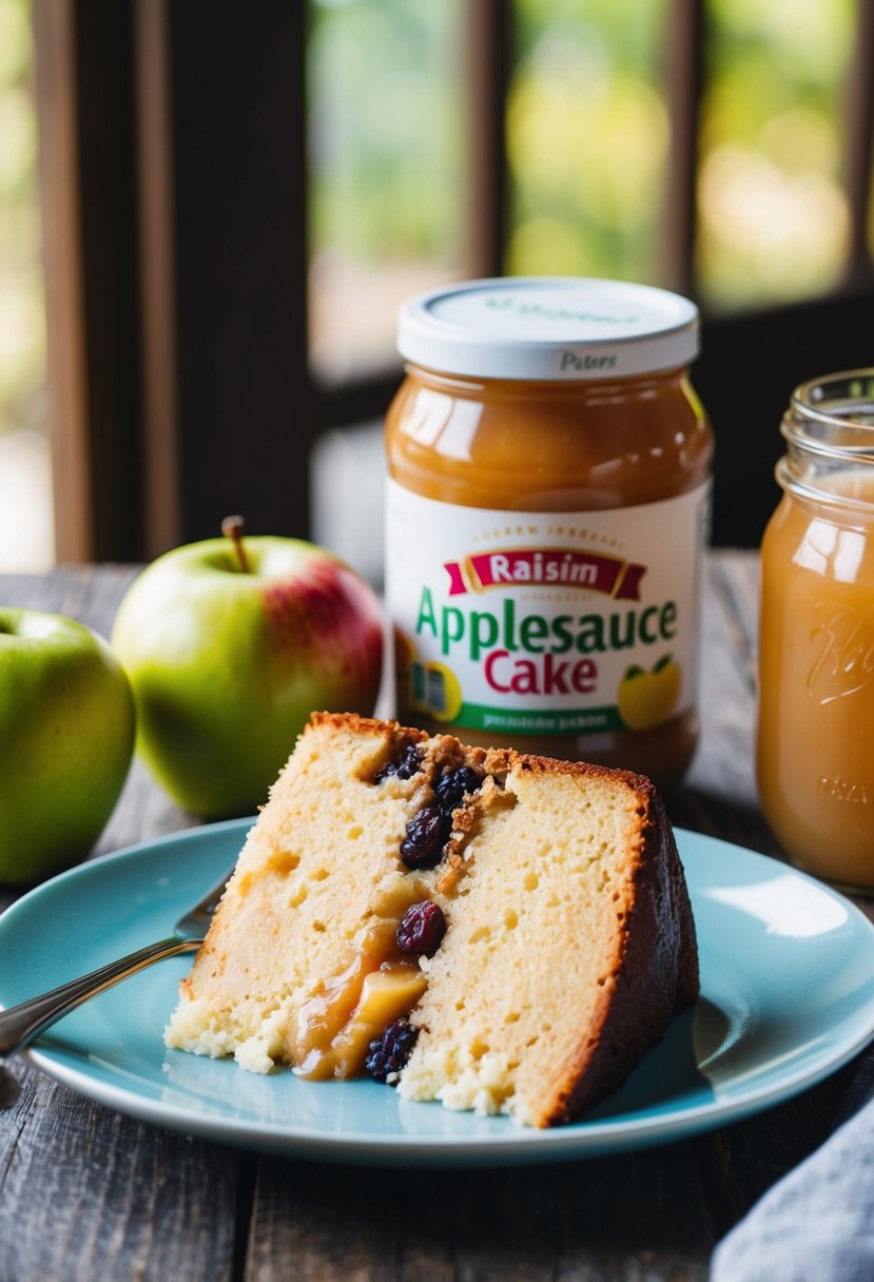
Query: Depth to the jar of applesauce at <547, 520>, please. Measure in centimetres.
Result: 63.1 cm
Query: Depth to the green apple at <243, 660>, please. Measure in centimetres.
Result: 66.1 cm
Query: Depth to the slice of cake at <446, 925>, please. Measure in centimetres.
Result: 54.8 cm
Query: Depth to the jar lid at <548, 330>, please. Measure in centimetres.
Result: 64.7 cm
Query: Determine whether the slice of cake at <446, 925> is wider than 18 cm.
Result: No
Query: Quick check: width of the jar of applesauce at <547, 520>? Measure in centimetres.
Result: 8.2 cm
